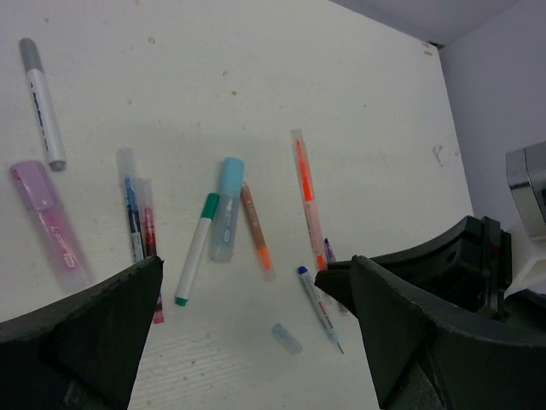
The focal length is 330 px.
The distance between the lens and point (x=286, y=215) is 16.8 inches.
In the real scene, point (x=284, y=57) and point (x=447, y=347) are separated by 18.8 inches, point to point.
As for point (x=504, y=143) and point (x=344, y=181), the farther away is point (x=504, y=143).
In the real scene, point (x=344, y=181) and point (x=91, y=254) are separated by 13.5 inches, point to point.
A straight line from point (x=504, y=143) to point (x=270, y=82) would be 21.1 inches long.
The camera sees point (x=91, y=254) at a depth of 11.8 inches.
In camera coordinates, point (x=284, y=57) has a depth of 18.9 inches.
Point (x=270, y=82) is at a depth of 17.9 inches.
